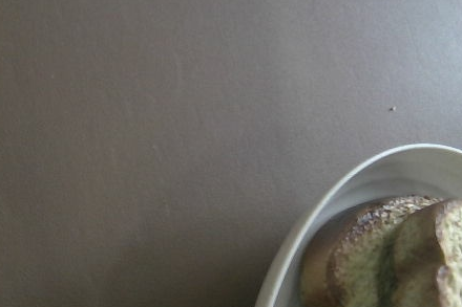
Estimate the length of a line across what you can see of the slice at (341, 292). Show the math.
True size ≈ 3.0 cm
Edges: (302, 282), (391, 306)
Size in pixels = √((391 − 302)² + (306 − 282)²) = 92 px
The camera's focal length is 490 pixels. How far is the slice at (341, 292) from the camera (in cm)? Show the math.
Depth = focal length × true size / size in pixels = 490 × 3.0 / 92 = 16.0 cm
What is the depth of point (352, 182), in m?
0.196
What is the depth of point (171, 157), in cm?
19.9
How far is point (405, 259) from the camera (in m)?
0.159
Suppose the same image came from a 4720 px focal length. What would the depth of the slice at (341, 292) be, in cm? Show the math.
Depth = focal length × true size / size in pixels = 4720 × 3.0 / 92 = 153.9 cm
